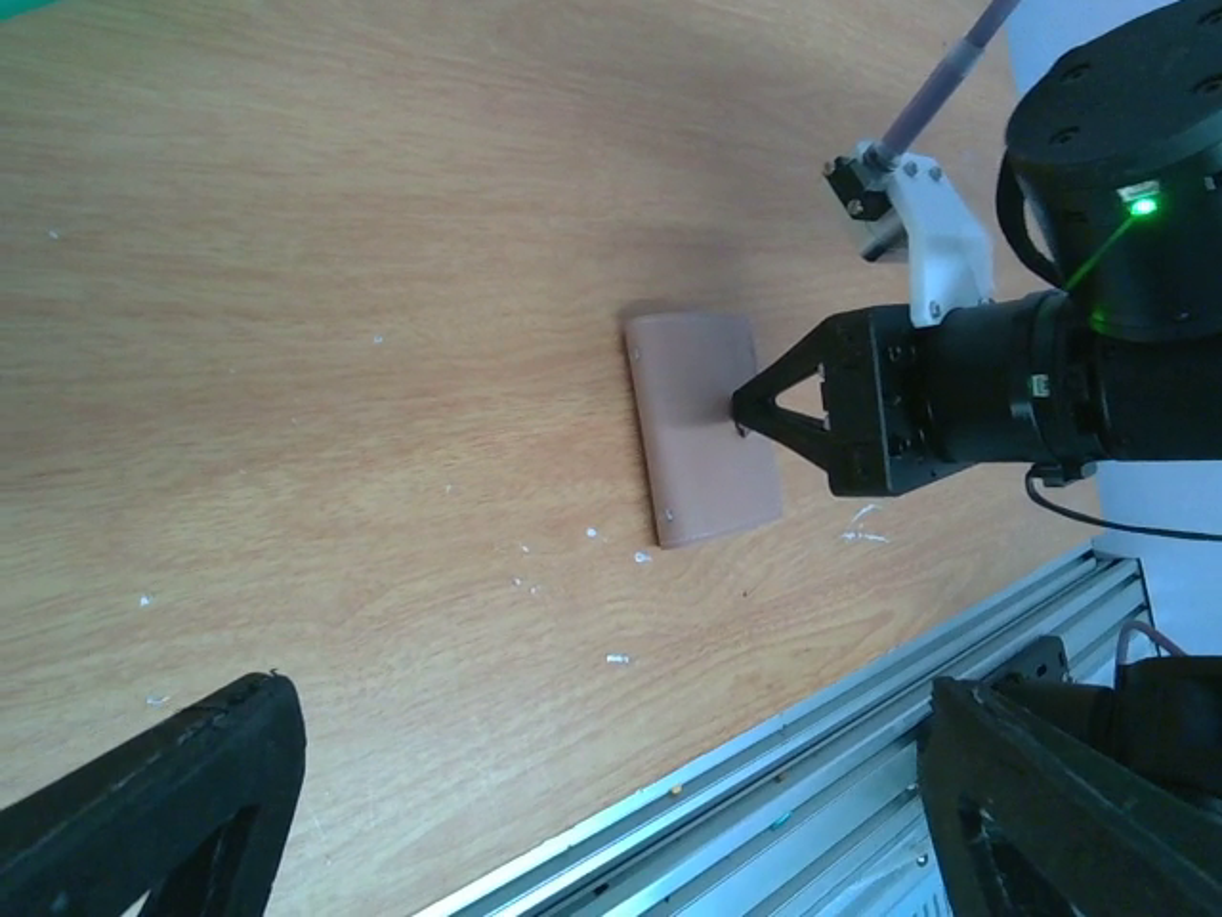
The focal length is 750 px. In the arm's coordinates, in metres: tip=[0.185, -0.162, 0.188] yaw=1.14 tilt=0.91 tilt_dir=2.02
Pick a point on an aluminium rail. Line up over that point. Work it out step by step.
Aluminium rail: pixel (802, 767)
Spot straight below the gripper: (248, 648)
Gap right in the image ≈ 0.273 m
Gap up in the image ≈ -0.066 m
Image right, in the arm's axes = (cos(yaw), sin(yaw)) = (cos(1.14), sin(1.14)) = (0.418, 0.909)
Image up, in the arm's axes = (-sin(yaw), cos(yaw)) = (-0.909, 0.418)
Move = gap right · image right + gap up · image up = 0.273 · (0.418, 0.909) + (-0.066) · (-0.909, 0.418) = (0.174, 0.221) m
Goal = tip + move = (0.185, -0.162) + (0.174, 0.221) = (0.359, 0.059) m
Distance to move = √(0.174² + 0.221²) = 0.281 m
Lined up before moving (within 0.02 m)? 0.281 ≥ 0.02, so no
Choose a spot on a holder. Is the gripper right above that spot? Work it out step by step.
Holder: pixel (697, 430)
Spot straight below the gripper: (248, 648)
Gap right in the image ≈ 0.183 m
Gap up in the image ≈ 0.096 m
Image right, in the arm's axes = (cos(yaw), sin(yaw)) = (cos(1.14), sin(1.14)) = (0.418, 0.909)
Image up, in the arm's axes = (-sin(yaw), cos(yaw)) = (-0.909, 0.418)
Move = gap right · image right + gap up · image up = 0.183 · (0.418, 0.909) + 0.096 · (-0.909, 0.418) = (-0.011, 0.206) m
Goal = tip + move = (0.185, -0.162) + (-0.011, 0.206) = (0.174, 0.044) m
Distance to move = √((-0.011)² + 0.206²) = 0.206 m
Lined up (within 0.02 m)? 0.206 ≥ 0.02, so no
